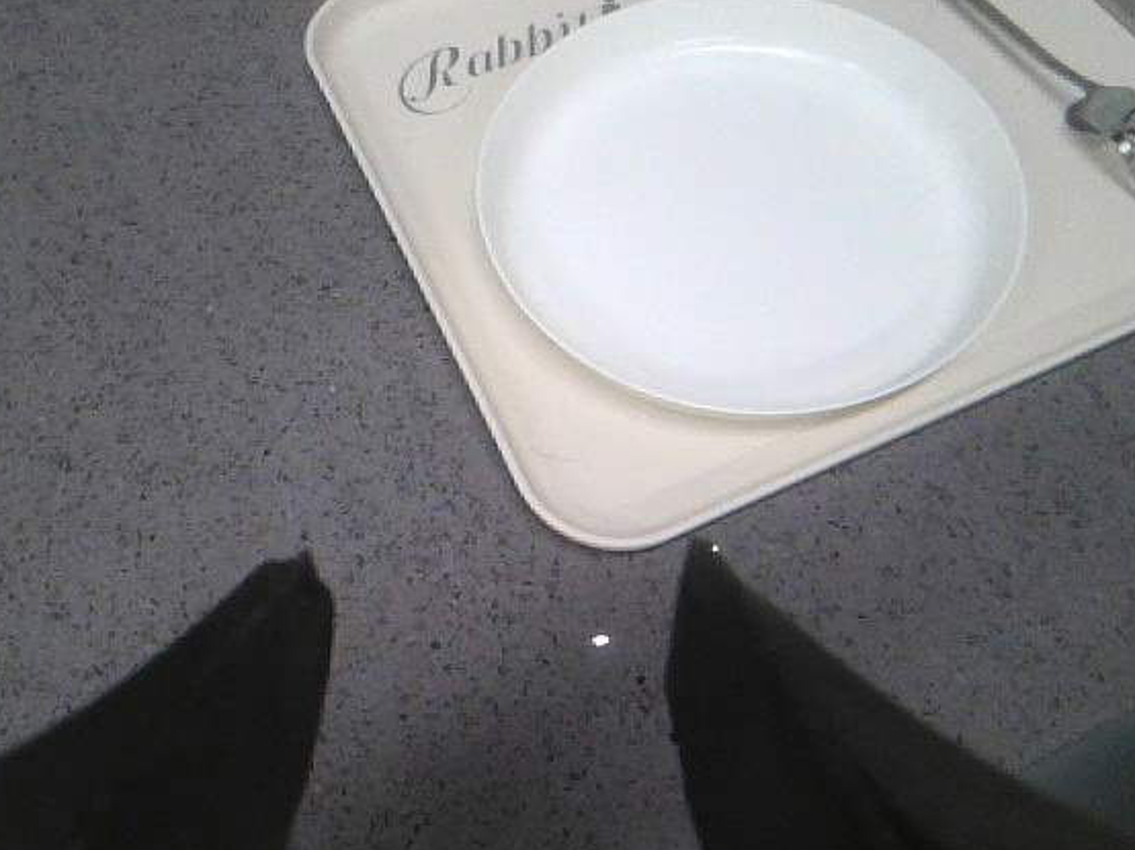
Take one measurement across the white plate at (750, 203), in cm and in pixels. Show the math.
Actual span ≈ 18.5 cm
Edge pixels: (478, 203), (1025, 203)
Span in the image = 1025 - 478 = 547 px
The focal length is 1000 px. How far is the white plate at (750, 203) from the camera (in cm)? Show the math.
Distance from the camera = focal length * actual span / span in the image = 1000 * 18.5 / 547 = 33.8 cm
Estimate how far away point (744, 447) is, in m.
0.32
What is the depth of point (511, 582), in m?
0.30
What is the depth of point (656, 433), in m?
0.32
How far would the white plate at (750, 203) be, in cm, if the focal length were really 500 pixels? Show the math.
Distance from the camera = focal length * actual span / span in the image = 500 * 18.5 / 547 = 16.9 cm
